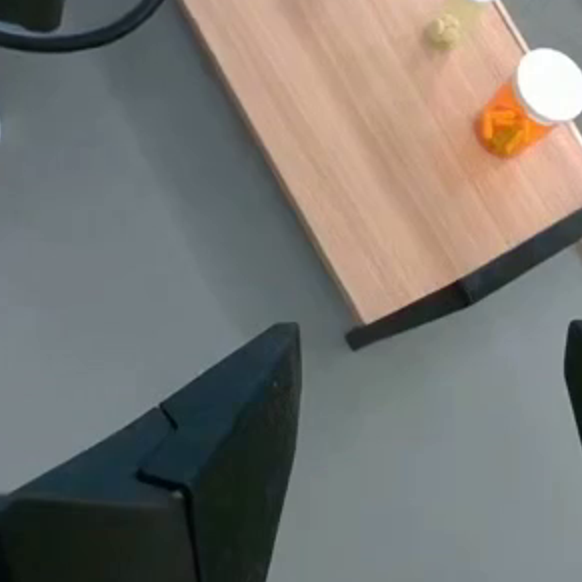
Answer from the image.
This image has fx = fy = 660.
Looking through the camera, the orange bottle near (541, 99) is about 14.3 inches away.
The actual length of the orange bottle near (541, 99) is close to 2.9 inches.
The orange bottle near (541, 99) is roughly 1.4 inches across.
